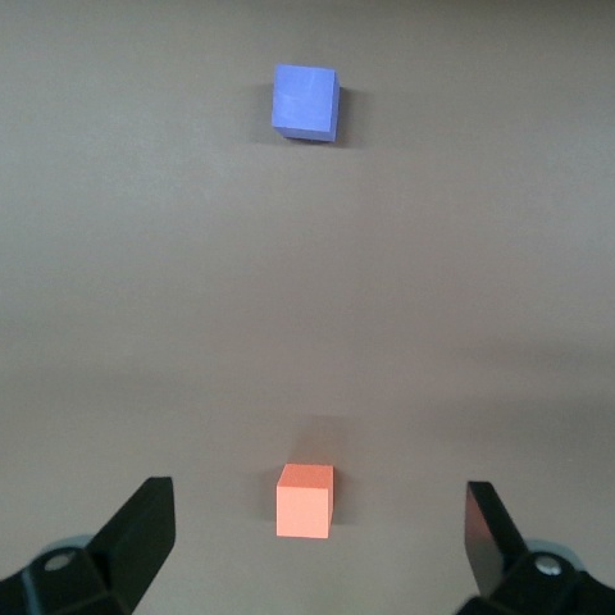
Report the distance the bright orange block at column 306, row 486 lies ahead of the fingertips along the gripper's heading. (in cm) A rough figure will do. Tell me briefly.
Still 39 cm.
Depth estimate for the blue block at column 306, row 90, please. (in cm) A rough figure will do. Tell me briefly.
About 49 cm from the camera.
Where's the bright orange block at column 306, row 486 relative to the claw, left or right? Tell me briefly.
Left, as far as I can tell.
The gripper must shift which way to line up with the blue block at column 306, row 90, left or right? Answer in a sentence.
Pretty sure it's left.
